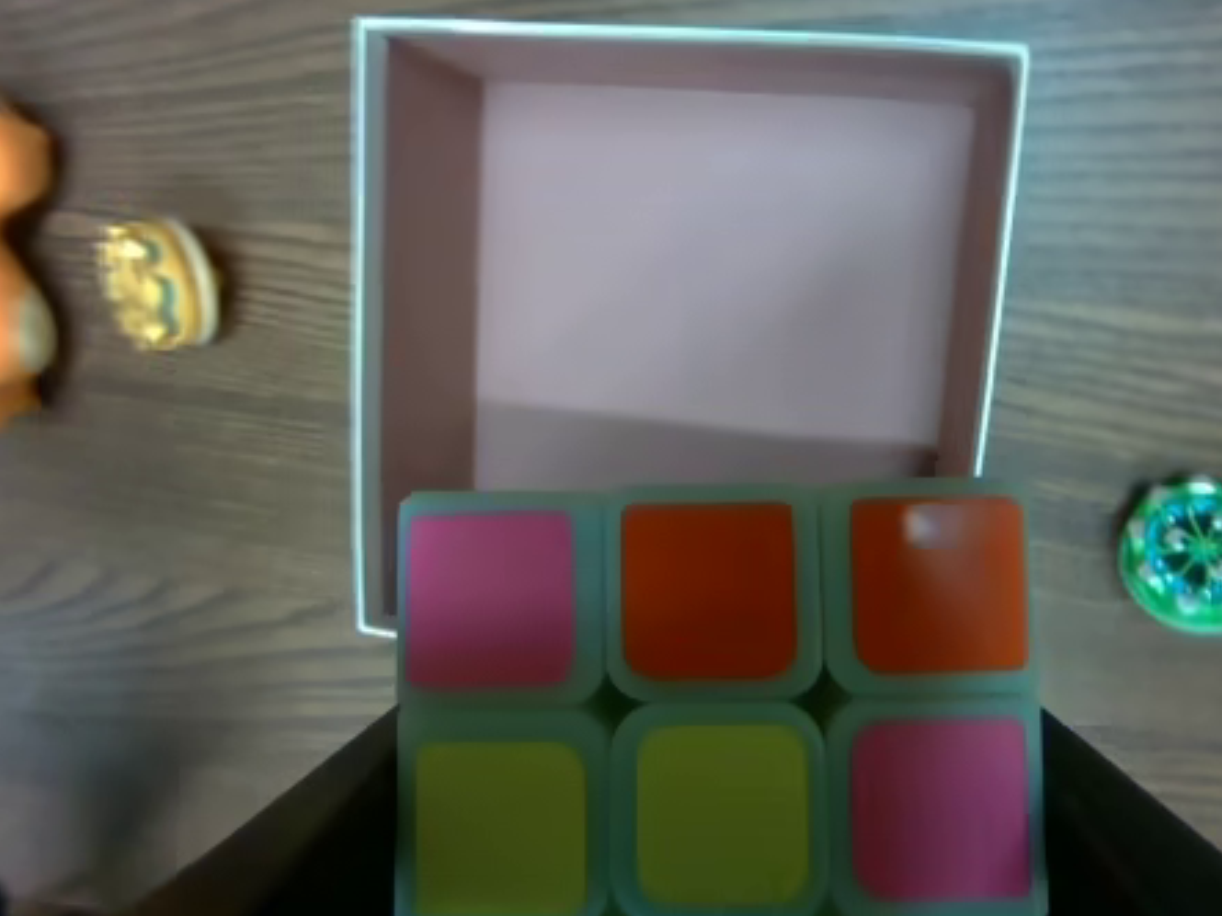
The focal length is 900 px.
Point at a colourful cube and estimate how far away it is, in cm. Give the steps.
Position in the image: (715, 762)
Edges: (616, 813), (823, 813)
Apparent size = 823 - 616 = 207 px
Physical size ≈ 1.7 cm
Distance = focal length · physical size / apparent size = 900 · 1.7 / 207 = 7.4 cm
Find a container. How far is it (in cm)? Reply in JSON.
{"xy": [679, 211], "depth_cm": 34.4}
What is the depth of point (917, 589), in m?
0.075
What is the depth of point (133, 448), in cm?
39.7
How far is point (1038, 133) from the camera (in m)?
0.322
